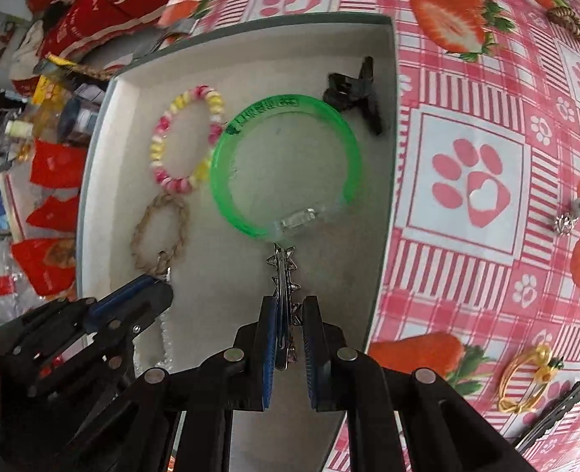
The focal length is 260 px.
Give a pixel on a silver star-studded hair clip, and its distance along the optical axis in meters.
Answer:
[284, 285], 0.125 meters

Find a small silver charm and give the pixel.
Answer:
(568, 218)

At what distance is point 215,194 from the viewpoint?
130mm

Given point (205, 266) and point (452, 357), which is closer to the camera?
point (452, 357)

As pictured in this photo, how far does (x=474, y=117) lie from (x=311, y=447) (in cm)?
21.8

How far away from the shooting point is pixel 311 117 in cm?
12.4

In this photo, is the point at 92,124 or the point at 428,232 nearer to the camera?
the point at 428,232

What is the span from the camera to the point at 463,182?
106mm

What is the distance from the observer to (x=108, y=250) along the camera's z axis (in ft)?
0.592

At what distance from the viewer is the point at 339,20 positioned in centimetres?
9.3

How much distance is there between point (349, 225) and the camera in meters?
0.119

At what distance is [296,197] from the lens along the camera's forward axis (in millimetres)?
128

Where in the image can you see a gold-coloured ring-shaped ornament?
(526,382)

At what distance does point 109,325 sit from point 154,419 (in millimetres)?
80

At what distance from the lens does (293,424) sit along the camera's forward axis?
12.9 cm

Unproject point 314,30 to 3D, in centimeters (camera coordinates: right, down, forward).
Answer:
(1.3, -10.7, 10.3)

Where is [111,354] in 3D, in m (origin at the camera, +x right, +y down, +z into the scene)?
(-0.083, 0.054, 0.089)

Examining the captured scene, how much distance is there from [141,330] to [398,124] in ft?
0.511

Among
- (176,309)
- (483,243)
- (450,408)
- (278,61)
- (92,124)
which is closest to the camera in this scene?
(450,408)

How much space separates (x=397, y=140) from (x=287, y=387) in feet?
0.448
